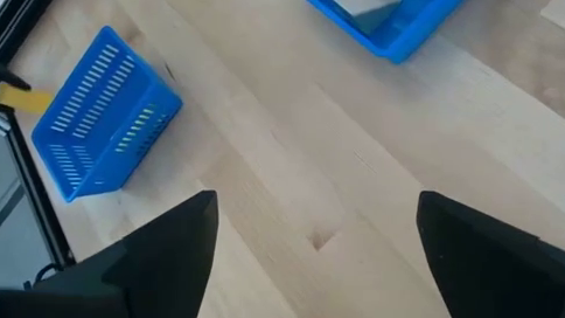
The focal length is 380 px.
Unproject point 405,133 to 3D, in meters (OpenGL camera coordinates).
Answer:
(0.092, 0.019, -0.282)

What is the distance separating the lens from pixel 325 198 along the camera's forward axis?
304 millimetres

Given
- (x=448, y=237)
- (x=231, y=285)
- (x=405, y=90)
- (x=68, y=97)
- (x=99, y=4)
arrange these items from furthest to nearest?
(x=99, y=4)
(x=68, y=97)
(x=231, y=285)
(x=405, y=90)
(x=448, y=237)

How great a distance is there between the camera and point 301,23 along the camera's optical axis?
342 millimetres

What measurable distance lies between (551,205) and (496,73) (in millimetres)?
94

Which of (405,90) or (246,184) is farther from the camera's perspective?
(246,184)

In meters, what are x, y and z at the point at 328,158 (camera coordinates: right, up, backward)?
(0.038, 0.001, -0.308)

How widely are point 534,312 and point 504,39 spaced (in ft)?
0.823

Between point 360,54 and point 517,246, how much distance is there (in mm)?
261

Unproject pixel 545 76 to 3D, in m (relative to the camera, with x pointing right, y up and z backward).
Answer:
(0.175, 0.055, -0.245)

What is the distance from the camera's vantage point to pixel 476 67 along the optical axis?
0.266 meters

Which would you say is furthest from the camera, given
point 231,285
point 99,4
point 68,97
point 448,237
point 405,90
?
point 99,4

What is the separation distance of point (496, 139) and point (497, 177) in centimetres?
2.5

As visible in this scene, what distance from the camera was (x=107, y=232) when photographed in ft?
1.366

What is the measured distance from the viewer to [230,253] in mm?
337

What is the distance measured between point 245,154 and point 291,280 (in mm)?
116

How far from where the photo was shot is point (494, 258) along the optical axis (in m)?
0.075

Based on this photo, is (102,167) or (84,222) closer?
(102,167)

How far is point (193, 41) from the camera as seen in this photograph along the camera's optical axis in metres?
0.403

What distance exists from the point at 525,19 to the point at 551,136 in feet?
0.276

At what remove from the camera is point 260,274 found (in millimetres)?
319

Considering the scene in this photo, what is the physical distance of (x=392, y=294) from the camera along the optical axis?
0.880 feet

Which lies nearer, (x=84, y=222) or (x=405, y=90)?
(x=405, y=90)
